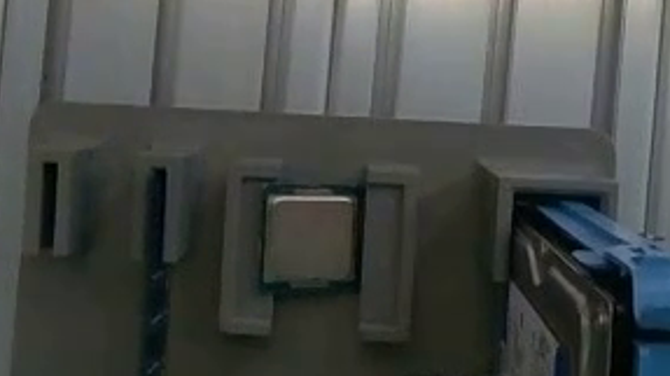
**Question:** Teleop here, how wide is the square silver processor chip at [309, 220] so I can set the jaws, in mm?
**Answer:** The square silver processor chip at [309, 220] is approximately 31 millimeters in width.

